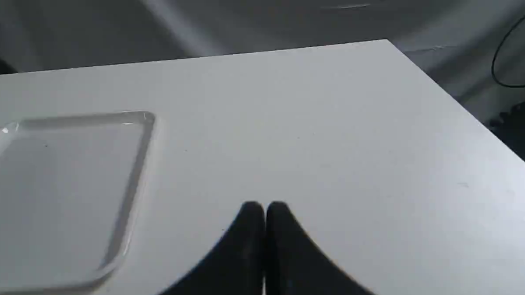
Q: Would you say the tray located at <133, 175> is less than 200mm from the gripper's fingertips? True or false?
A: false
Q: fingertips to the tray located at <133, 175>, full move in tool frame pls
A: 135mm left, then 106mm down, then 261mm forward
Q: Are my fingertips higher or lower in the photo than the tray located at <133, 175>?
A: lower
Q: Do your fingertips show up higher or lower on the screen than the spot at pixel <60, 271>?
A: higher
